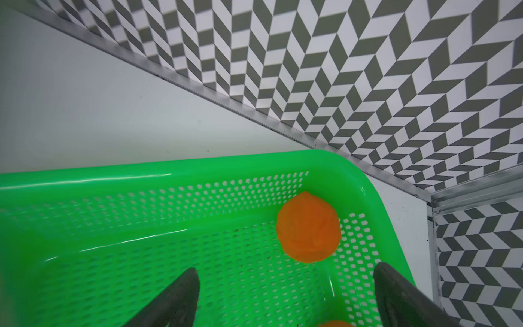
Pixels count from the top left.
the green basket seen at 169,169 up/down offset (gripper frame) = up: 2.3 cm
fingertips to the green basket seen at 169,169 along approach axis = 6.7 cm
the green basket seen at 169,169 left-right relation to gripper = left
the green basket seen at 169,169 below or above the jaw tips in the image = above
